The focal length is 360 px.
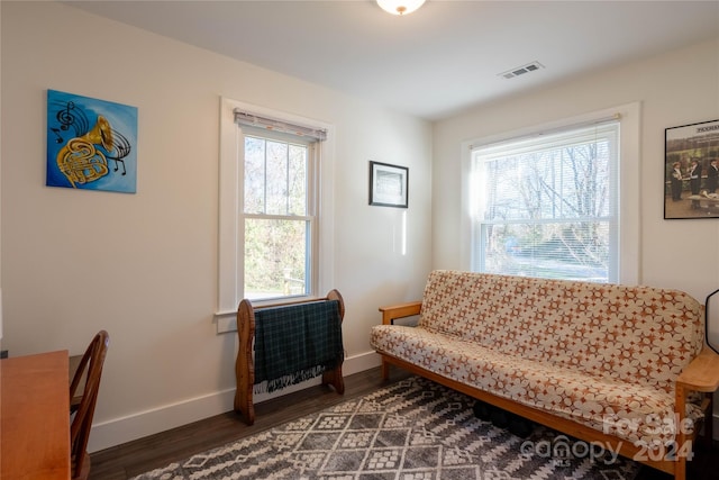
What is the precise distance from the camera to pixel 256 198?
9.00 feet

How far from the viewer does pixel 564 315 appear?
243 centimetres

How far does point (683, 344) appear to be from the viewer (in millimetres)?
1982

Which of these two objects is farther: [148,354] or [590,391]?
[148,354]

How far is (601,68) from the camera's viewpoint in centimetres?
263

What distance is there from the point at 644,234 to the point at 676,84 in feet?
3.25

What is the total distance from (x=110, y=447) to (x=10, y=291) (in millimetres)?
1026

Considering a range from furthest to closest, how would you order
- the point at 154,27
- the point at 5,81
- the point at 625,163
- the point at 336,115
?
the point at 336,115 → the point at 625,163 → the point at 154,27 → the point at 5,81

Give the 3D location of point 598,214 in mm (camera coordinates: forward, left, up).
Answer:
(2750, -1813, 196)

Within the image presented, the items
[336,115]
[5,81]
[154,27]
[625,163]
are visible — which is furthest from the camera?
[336,115]

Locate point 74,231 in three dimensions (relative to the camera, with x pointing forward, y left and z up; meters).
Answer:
(2.01, 1.58, 0.05)

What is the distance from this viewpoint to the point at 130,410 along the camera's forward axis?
2.18m

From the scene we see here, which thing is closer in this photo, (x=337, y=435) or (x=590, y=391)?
(x=590, y=391)

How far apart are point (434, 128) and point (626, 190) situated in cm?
192

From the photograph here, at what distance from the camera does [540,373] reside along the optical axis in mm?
2082

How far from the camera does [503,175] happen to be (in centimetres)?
337

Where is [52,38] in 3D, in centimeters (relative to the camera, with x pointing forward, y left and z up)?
(195, 165, 108)

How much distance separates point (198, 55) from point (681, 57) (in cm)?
317

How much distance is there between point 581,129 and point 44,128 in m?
3.54

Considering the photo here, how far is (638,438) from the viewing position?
5.38 feet

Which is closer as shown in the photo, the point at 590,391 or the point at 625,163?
the point at 590,391

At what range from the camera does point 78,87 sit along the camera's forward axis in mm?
2018

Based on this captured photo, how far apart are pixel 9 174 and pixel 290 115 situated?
1.71 metres
